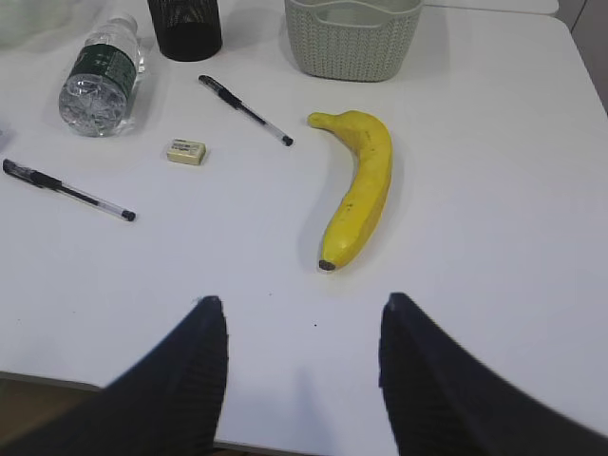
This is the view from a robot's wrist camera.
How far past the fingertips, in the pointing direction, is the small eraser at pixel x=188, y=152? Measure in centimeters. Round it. That'd be 34 cm.
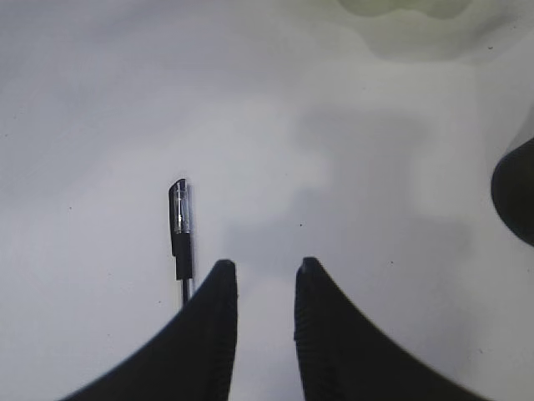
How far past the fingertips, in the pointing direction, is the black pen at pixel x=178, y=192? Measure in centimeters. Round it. That'd be 16 cm.
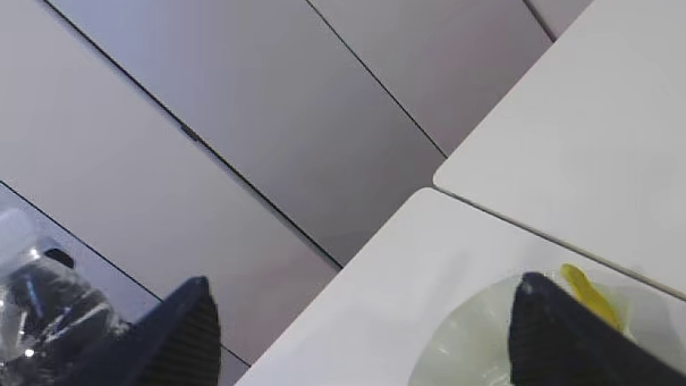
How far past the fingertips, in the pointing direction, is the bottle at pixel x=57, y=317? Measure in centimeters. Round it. That'd be 10 cm.
